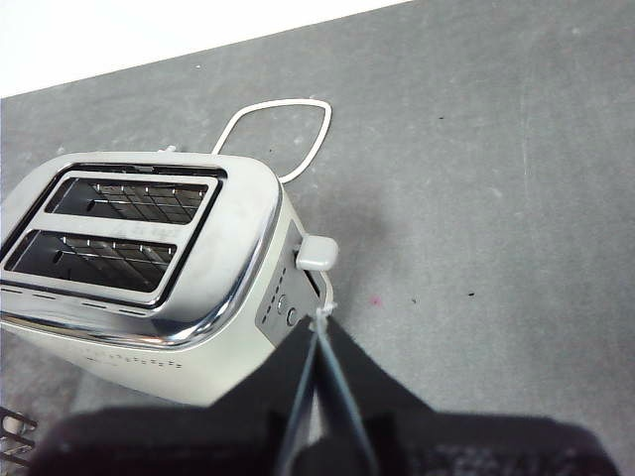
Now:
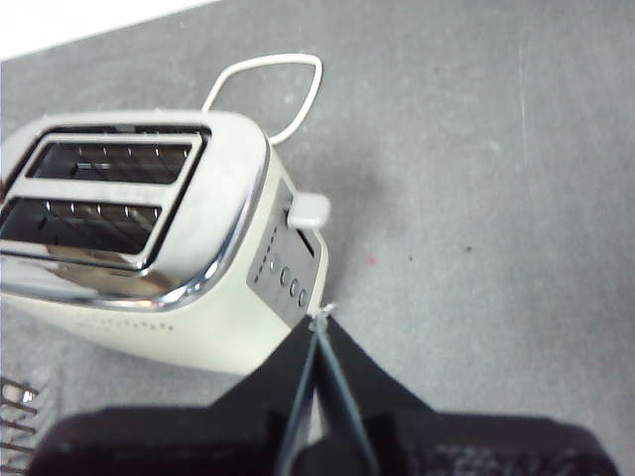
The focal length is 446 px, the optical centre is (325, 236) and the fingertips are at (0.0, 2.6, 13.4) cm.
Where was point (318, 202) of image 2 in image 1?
[325, 244]
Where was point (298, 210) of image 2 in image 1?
[306, 252]
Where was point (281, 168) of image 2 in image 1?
[291, 210]
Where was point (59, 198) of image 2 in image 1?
[75, 233]
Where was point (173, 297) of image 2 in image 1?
[182, 335]
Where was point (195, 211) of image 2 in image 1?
[209, 251]
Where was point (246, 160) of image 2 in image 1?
[259, 202]
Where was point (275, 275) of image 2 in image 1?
[282, 315]
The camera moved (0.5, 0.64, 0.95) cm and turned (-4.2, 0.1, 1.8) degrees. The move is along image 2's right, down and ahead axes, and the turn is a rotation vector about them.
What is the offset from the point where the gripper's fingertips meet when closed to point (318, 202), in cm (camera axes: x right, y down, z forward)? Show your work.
Match in image 1: (325, 244)
Lens distortion: small
Without the rotation = (325, 244) rotated by (4.2, -0.1, -1.8) degrees = (324, 211)
Shift in y = 211 − 202 = 9 px, too small to triangulate
Depth by eye ≈ 31.6 cm
Right of the camera = (x − centre x) × depth / focal length = (318 − 325) × 31.6 / 446 = -0.5 cm
Down from the camera = (y − centre y) × depth / focal length = (202 − 236) × 31.6 / 446 = -2.4 cm
From the fingertips = (right, down, depth) − fingertips = (-0.5, -2.4, 31.6) − (0.0, 2.6, 13.4) = (-0.5, -5.0, 18.2) cm
Would the fingertips close on that exact spot? no
